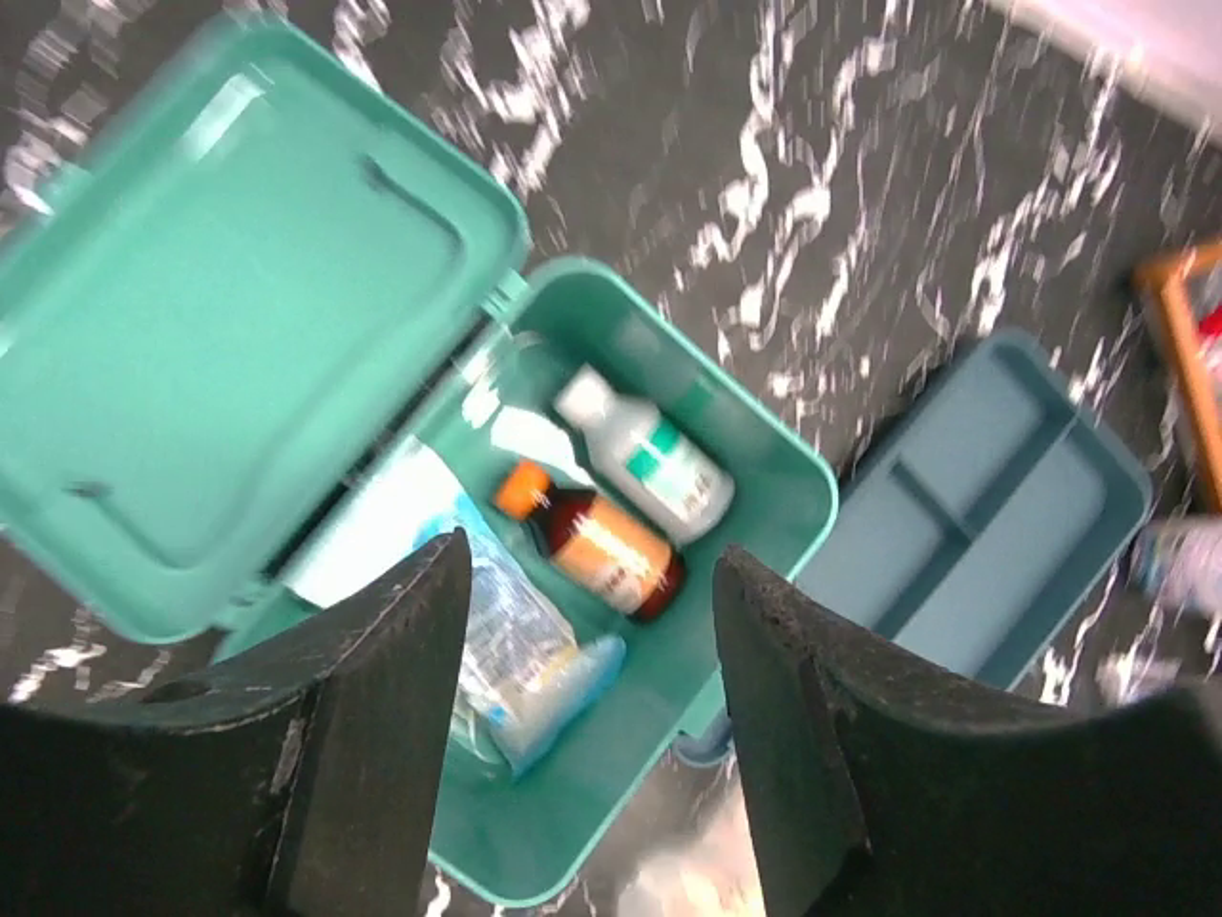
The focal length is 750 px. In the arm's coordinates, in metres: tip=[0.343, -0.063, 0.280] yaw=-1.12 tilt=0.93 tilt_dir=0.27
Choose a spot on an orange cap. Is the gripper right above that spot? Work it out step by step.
Orange cap: pixel (527, 482)
Going straight down, the gripper lands at: (485, 516)
Offset right in the image ≈ 0.018 m
Offset up in the image ≈ 0.018 m
Image right, in the arm's axes = (cos(yaw), sin(yaw)) = (cos(-1.12), sin(-1.12)) = (0.436, -0.900)
Image up, in the arm's axes = (-sin(yaw), cos(yaw)) = (0.900, 0.436)
Move = offset right × image right + offset up × image up = 0.018 × (0.436, -0.900) + 0.018 × (0.900, 0.436) = (0.024, -0.008) m
New position = tip + move = (0.343, -0.063) + (0.024, -0.008) = (0.367, -0.071) m
Distance to move = √(0.024² + (-0.008)²) = 0.025 m
Lined up (within 0.02 m)? 0.025 ≥ 0.02, so no
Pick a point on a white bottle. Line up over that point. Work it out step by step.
White bottle: pixel (655, 467)
Going straight down, the gripper lands at: (485, 516)
Offset right in the image ≈ 0.080 m
Offset up in the image ≈ 0.026 m
Image right, in the arm's axes = (cos(yaw), sin(yaw)) = (cos(-1.12), sin(-1.12)) = (0.436, -0.900)
Image up, in the arm's axes = (-sin(yaw), cos(yaw)) = (0.900, 0.436)
Move = offset right × image right + offset up × image up = 0.080 × (0.436, -0.900) + 0.026 × (0.900, 0.436) = (0.058, -0.061) m
New position = tip + move = (0.343, -0.063) + (0.058, -0.061) = (0.401, -0.124) m
Distance to move = √(0.058² + (-0.061)²) = 0.084 m
Lined up to begin with (within 0.02 m)? 0.084 ≥ 0.02, so no
